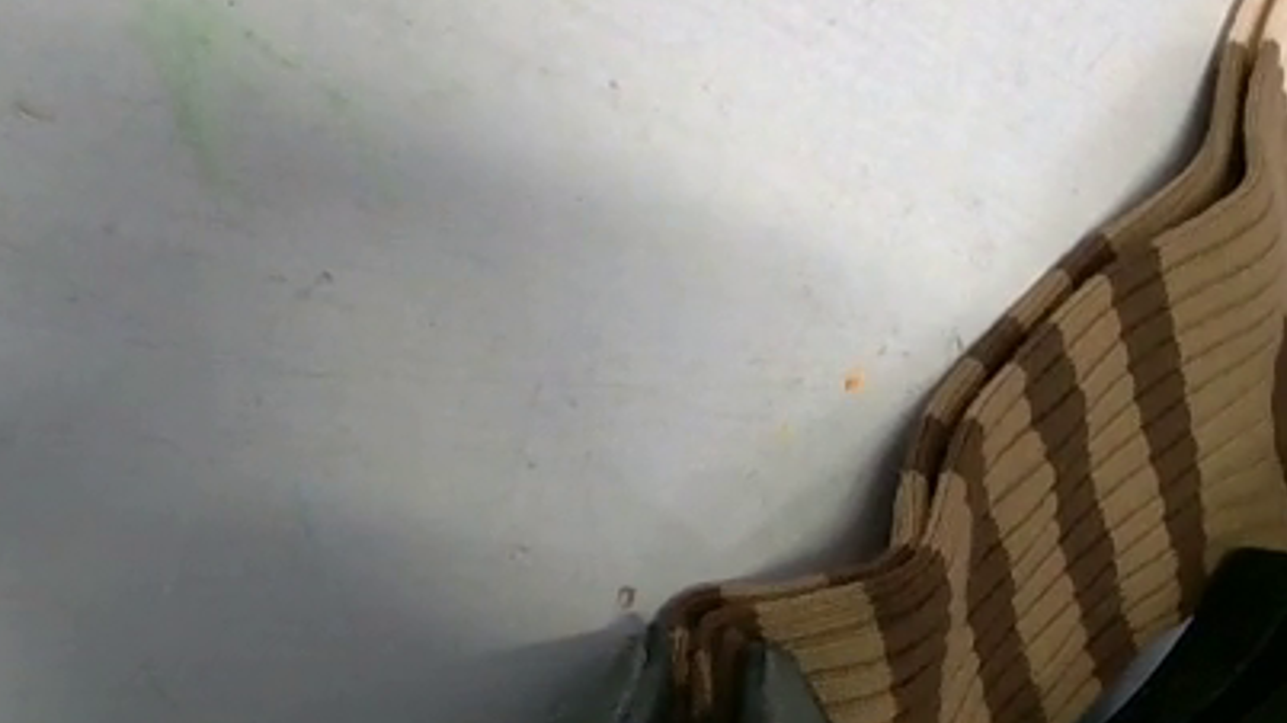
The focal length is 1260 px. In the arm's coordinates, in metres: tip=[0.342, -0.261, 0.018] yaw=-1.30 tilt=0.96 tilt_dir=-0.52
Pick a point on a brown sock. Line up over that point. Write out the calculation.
Brown sock: pixel (1115, 430)
Where the gripper would land: (703, 664)
Offset right in the picture ≈ 0.086 m
Offset up in the picture ≈ 0.018 m
Picture right, in the arm's axes = (cos(yaw), sin(yaw)) = (cos(-1.30), sin(-1.30)) = (0.267, -0.964)
Picture up, in the arm's axes = (-sin(yaw), cos(yaw)) = (0.964, 0.267)
Move = offset right · picture right + offset up · picture up = 0.086 · (0.267, -0.964) + 0.018 · (0.964, 0.267) = (0.040, -0.078) m
Target = tip + move = (0.342, -0.261) + (0.040, -0.078) = (0.382, -0.339) m
Length of the move = √(0.040² + (-0.078)²) = 0.088 m
Already lined up (within 0.02 m)? 0.088 ≥ 0.02, so no
